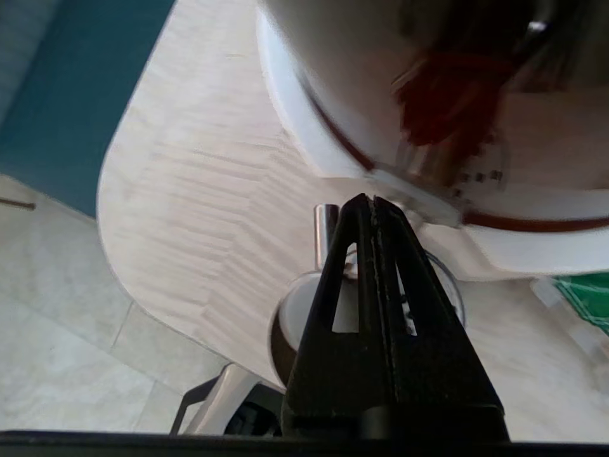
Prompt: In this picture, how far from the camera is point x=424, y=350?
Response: Roughly 7.8 cm.

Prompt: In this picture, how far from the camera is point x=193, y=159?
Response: Roughly 43.9 cm.

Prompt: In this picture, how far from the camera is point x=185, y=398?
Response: Roughly 98.7 cm.

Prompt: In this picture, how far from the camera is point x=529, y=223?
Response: Roughly 12.8 cm.

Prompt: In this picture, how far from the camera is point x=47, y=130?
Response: Roughly 89.1 cm.

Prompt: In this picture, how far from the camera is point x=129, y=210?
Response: Roughly 45.4 cm.

